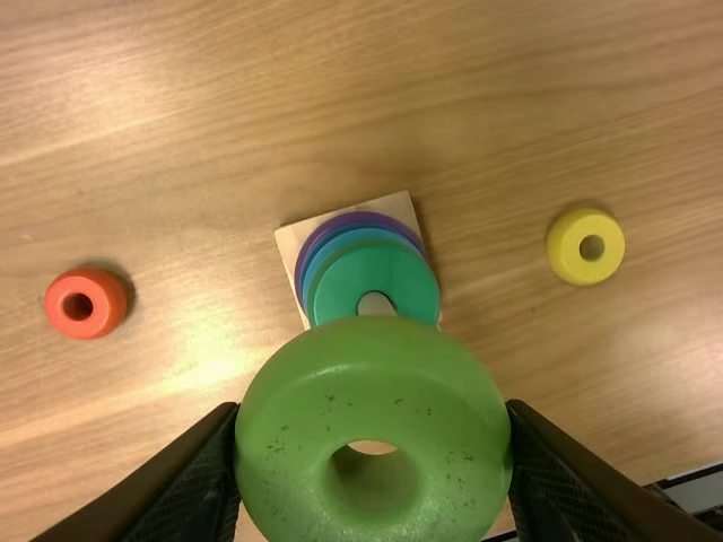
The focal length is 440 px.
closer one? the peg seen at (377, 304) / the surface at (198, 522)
The surface at (198, 522) is in front.
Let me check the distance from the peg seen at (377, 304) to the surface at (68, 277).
Best guess: 19.4 cm.
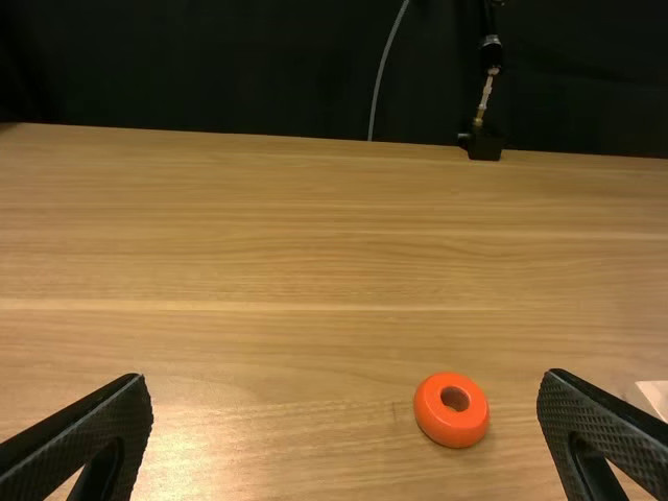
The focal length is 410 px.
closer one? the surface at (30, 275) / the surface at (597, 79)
The surface at (30, 275) is in front.
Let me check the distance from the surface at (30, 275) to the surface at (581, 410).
Best guess: 37.2 cm.
